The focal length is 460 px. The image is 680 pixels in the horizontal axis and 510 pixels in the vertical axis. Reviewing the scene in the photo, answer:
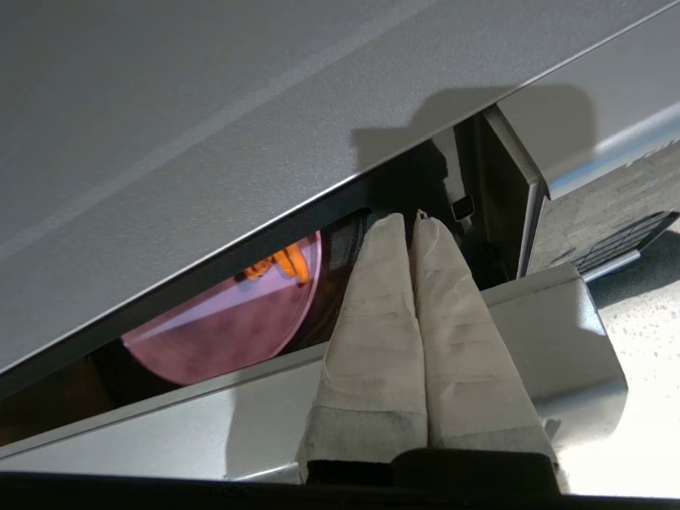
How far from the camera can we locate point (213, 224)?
0.144 metres

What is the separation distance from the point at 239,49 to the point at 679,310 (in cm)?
37.3

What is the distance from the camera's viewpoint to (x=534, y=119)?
117mm

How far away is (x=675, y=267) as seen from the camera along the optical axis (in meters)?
0.340

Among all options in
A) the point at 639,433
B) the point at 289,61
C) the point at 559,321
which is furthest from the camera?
the point at 639,433

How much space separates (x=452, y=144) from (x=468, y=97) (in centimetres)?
1.5

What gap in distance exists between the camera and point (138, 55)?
0.570ft

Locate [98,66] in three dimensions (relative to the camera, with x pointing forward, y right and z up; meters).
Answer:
(0.180, -0.093, 0.073)

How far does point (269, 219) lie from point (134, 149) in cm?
6.2

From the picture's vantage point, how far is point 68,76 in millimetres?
184

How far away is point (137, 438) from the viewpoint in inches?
5.18

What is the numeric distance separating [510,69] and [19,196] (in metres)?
0.178

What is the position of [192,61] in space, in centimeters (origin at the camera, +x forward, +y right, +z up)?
(16.3, -5.2, 6.8)

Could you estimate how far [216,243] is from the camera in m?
0.142

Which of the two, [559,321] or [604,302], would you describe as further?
[604,302]

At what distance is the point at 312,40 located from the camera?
0.486 feet

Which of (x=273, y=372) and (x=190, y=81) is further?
(x=190, y=81)
